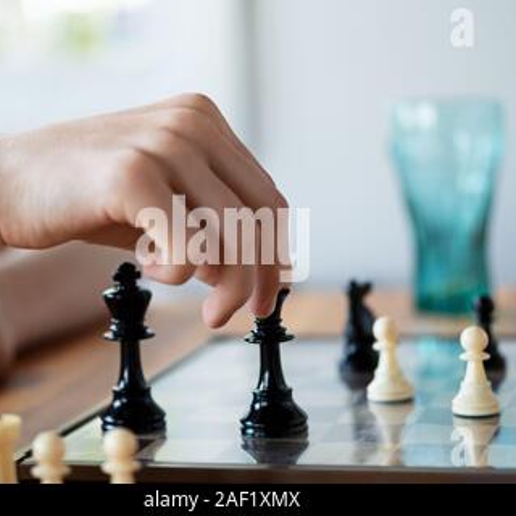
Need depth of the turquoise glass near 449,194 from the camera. 144.7 centimeters from the camera.
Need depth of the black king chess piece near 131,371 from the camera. 106.4 centimeters from the camera.
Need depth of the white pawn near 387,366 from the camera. 109.1 centimeters from the camera.
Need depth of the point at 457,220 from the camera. 144.6 centimeters from the camera.
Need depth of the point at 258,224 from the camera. 92.4 centimeters from the camera.
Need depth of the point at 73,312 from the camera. 142.6 centimeters from the camera.
